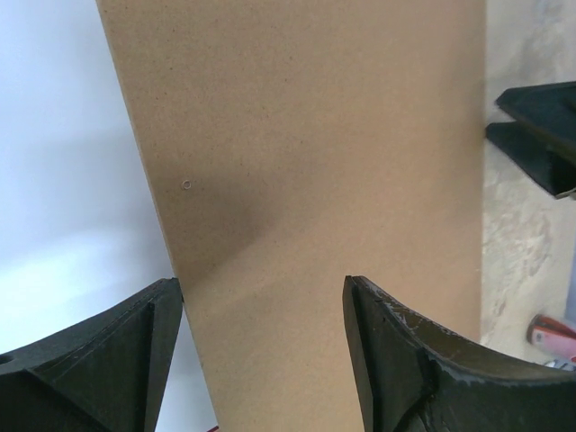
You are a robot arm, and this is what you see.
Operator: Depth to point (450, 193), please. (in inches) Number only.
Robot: 12.9
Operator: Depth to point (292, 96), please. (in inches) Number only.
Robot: 8.5
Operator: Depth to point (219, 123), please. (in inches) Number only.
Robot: 7.6
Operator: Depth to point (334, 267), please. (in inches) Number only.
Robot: 10.2
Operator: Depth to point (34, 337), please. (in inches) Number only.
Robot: 6.9
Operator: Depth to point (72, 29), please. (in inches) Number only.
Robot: 6.3
